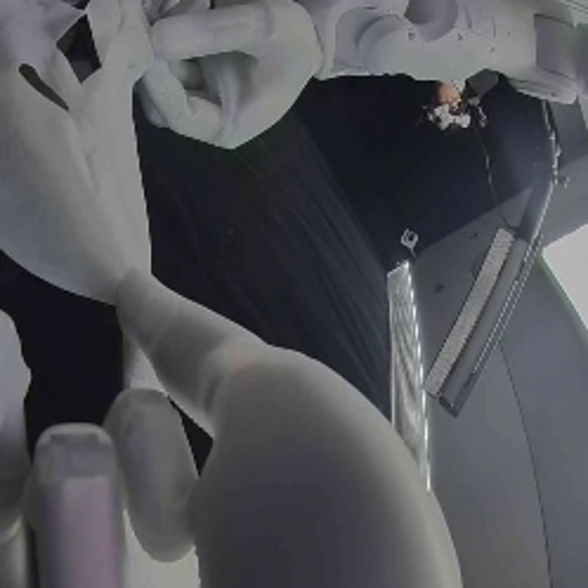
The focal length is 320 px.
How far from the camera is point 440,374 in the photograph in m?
0.717

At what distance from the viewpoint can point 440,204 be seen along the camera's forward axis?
2730 millimetres

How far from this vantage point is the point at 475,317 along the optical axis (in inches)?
27.66

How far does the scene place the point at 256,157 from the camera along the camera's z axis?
5.645ft

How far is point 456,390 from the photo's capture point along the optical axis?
667 mm
